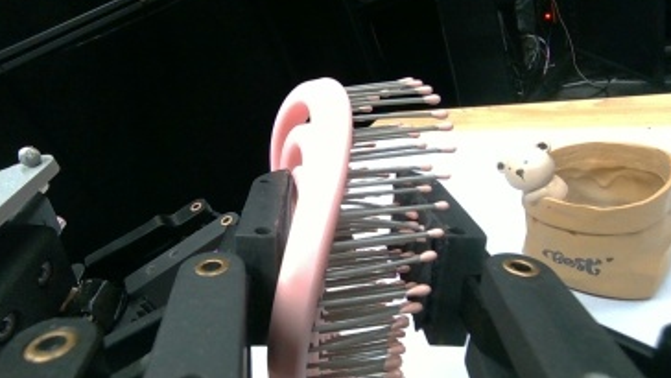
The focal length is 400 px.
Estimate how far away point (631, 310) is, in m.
0.239
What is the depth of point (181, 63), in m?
1.211
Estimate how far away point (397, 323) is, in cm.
8.8
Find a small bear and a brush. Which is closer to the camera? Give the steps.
Small bear: at (528, 170), depth ≈ 23.3 cm
Brush: at (345, 299), depth ≈ 8.7 cm
Compare the depths: 8.7 < 23.3
Answer: brush
